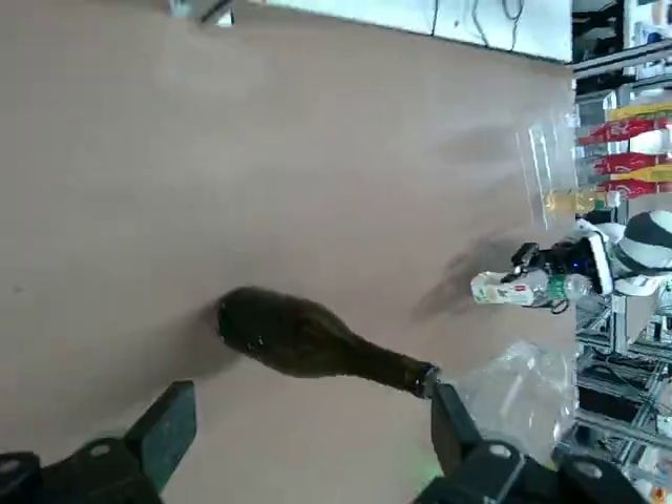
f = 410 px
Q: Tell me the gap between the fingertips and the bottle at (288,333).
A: About 27.6 cm
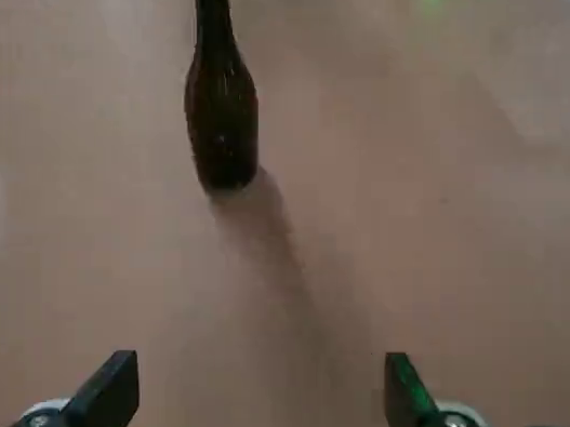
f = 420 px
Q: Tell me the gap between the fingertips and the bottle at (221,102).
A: About 35.1 cm
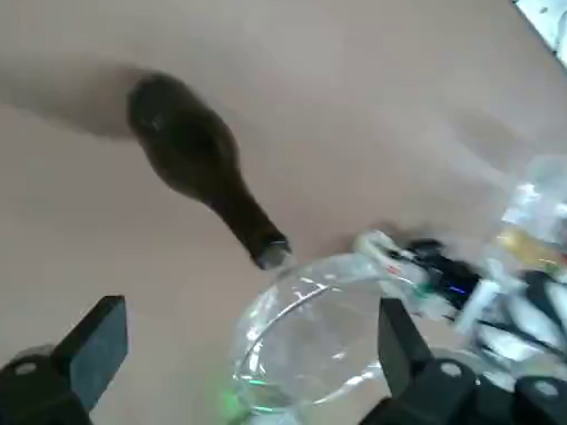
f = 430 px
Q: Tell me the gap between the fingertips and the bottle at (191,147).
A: About 25.8 cm
